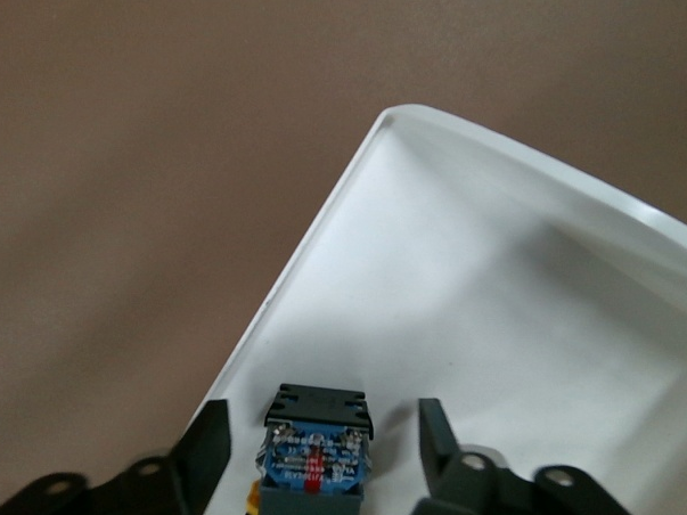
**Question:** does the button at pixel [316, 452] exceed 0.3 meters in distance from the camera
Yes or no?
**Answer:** No.

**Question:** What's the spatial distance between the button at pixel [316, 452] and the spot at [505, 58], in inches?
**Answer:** ~13.5 inches.

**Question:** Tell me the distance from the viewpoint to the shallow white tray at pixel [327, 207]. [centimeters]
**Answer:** ~16.9 centimeters.

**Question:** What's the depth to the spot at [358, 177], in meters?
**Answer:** ~0.167 meters.

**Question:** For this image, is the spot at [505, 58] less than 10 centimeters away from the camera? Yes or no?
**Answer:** No.

